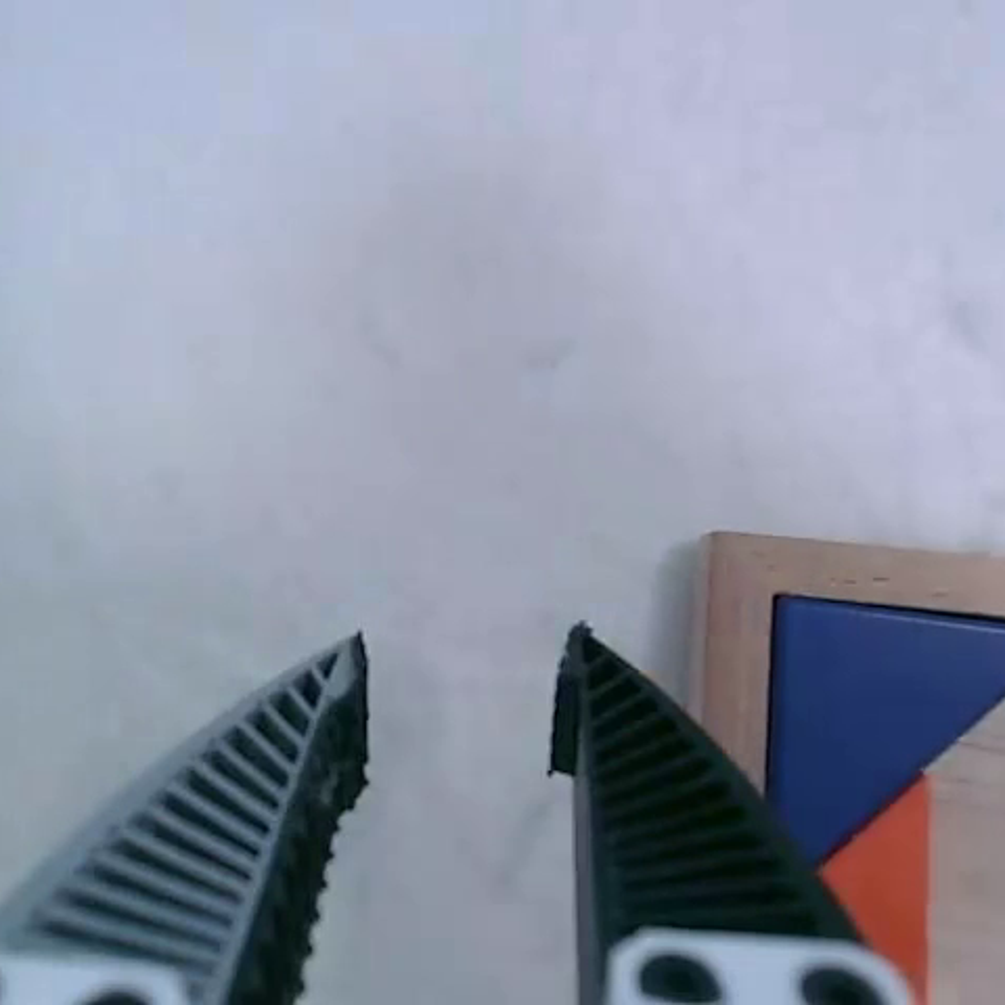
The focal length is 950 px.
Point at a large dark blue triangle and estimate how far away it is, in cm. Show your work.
Pixel: (874, 685)
Endpoints: (803, 599), (941, 751)
Apparent span = sqrt((941 - 803)**2 + (751 - 599)**2) = 205 px
Physical span ~ 2.8 cm
Distance = focal length * physical span / apparent span = 950 * 2.8 / 205 = 13.0 cm
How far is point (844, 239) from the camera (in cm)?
15.6
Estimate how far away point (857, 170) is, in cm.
15.7
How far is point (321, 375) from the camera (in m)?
0.152
